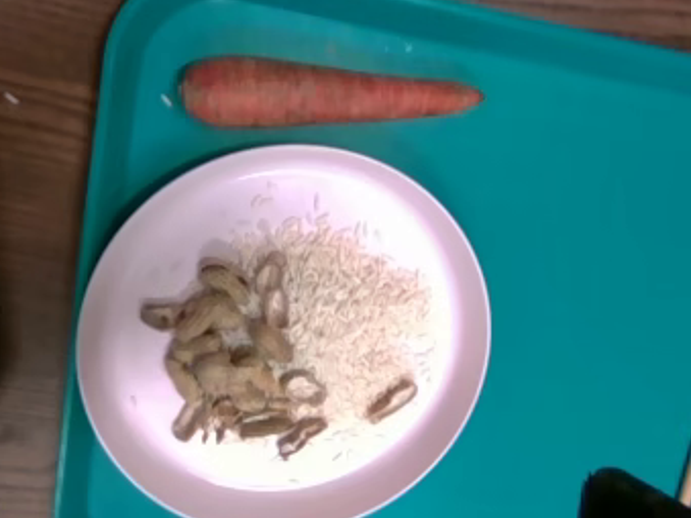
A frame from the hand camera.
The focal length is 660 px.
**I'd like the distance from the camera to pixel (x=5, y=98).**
26.1 cm.

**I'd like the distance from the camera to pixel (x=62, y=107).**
26.7 cm.

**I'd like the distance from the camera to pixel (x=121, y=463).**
29.1 cm.

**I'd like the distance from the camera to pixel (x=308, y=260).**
29.5 cm.

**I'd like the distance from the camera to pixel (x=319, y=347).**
29.5 cm.

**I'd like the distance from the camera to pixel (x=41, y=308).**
28.6 cm.

